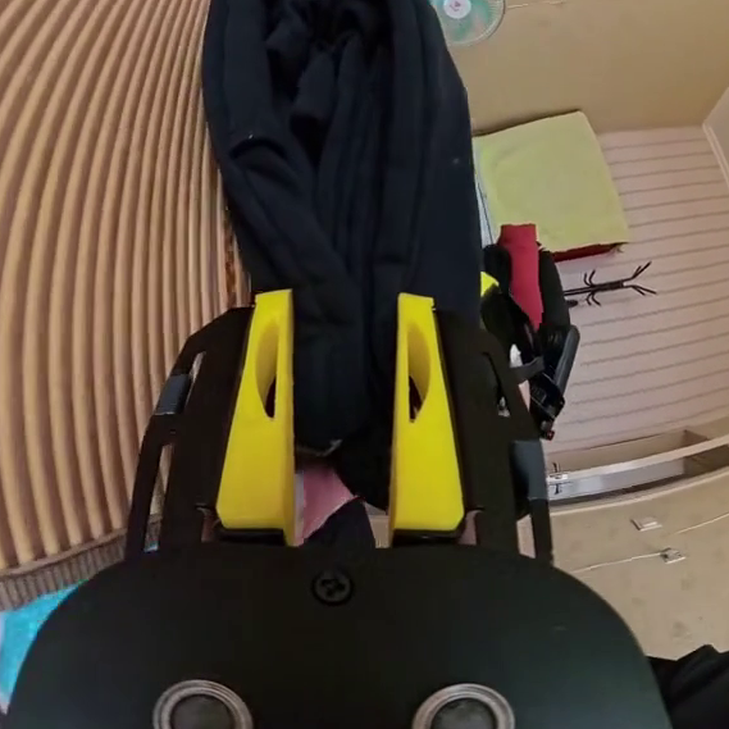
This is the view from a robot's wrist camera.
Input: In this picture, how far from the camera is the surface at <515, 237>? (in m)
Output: Around 0.64 m.
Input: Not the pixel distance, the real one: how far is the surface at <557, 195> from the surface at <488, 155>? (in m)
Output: About 0.55 m apart.
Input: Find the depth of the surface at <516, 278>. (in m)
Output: It's 0.63 m away.
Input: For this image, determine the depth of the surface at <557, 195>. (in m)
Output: Close to 2.05 m.
